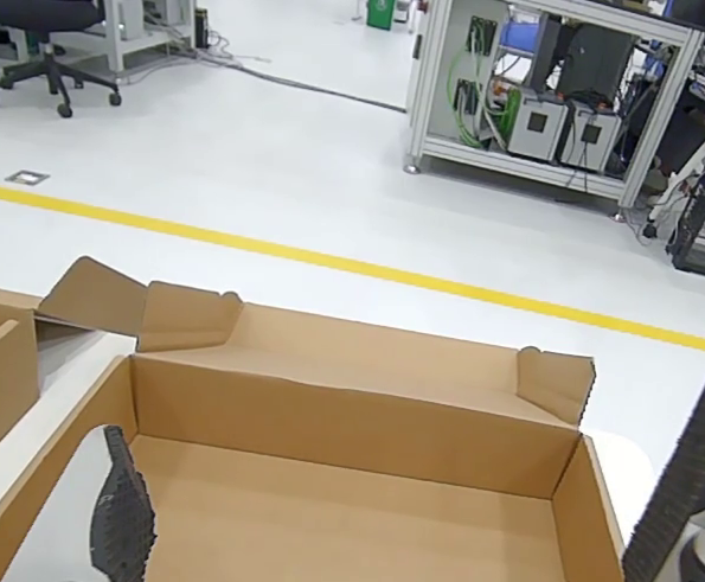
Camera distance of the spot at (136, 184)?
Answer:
It's 246.7 cm away.
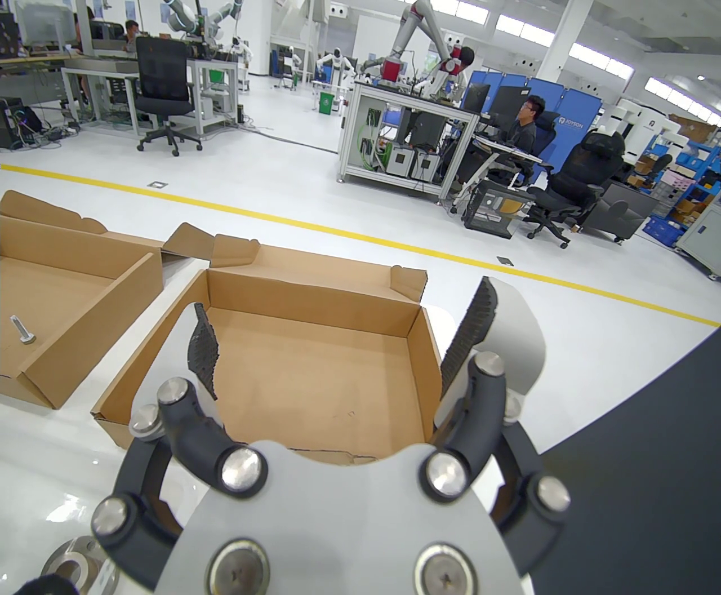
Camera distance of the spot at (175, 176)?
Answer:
It's 231.0 cm away.
